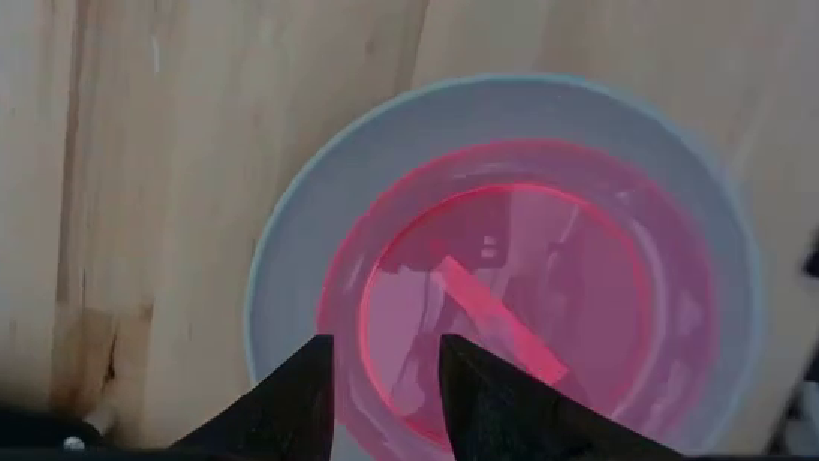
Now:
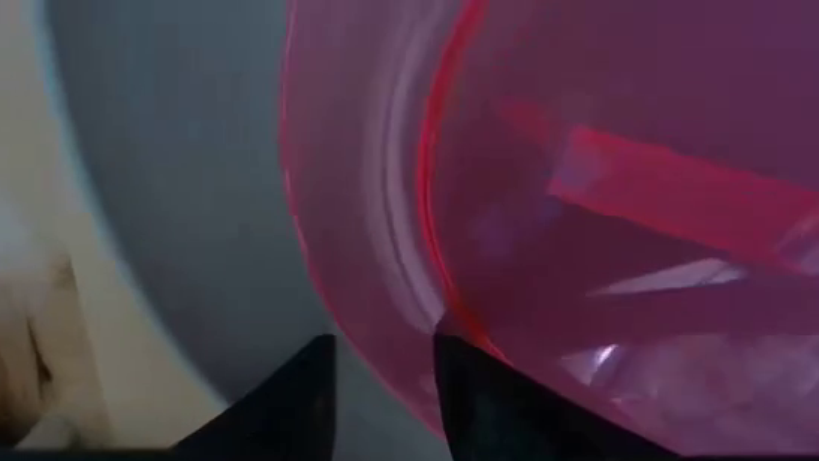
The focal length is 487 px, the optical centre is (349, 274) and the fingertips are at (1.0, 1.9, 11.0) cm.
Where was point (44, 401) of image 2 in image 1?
[103, 393]
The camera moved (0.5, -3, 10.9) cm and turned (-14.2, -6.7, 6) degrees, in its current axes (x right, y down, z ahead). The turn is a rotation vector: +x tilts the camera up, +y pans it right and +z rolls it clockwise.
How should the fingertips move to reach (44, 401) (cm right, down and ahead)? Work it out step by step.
Same point in image 1: (103, 393)
Lens distortion: small
With the camera's turn undone = (103, 393) rotated by (14.2, 6.7, -6) degrees = (184, 287)
Shift in x = 184 - 44 = 140 px
Pixels from centre = 184 - 349 = -165 px
Depth = (focal length × move right - pixels from centre × move ahead) / shift = (487 × 0.5 - (-165) × 10.9) / 140 = (243.5 - (-1798.5)) / 140 = 2042 / 140 = 14.6 cm
Right of the camera ≈ -9.3 cm
Down from the camera ≈ 3.9 cm
Offset = (right, down, depth) - fingertips = (-9.3, 3.9, 14.6) - (1.0, 1.9, 11.0) = (-10.3, 2.0, 3.6) cm
Is that point where the fingertips would close? no
